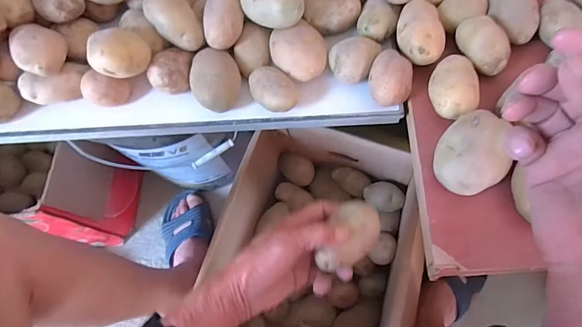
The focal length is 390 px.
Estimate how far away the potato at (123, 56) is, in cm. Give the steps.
Opposite edges: (86, 53), (152, 53)
Real span ≈ 7.7 cm
Apparent span = 152 − 86 = 66 px
Depth = focal length × real span / apparent span = 390 × 7.7 / 66 = 45.5 cm
